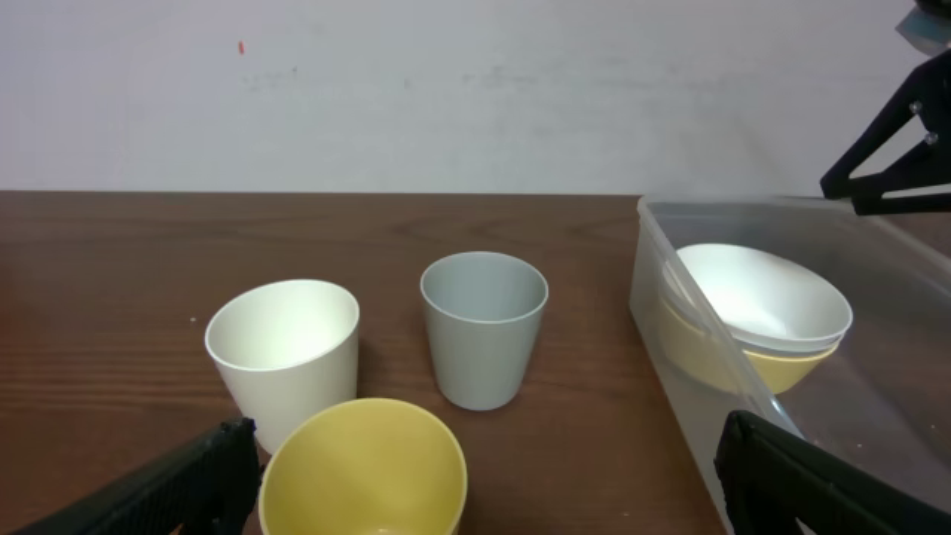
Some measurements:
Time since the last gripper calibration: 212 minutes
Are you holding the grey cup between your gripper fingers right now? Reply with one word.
No
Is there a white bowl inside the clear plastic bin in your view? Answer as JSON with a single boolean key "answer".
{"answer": true}
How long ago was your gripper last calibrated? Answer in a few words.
212 minutes ago
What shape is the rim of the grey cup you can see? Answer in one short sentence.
The rim of the grey cup is round.
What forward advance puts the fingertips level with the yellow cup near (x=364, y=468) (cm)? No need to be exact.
9
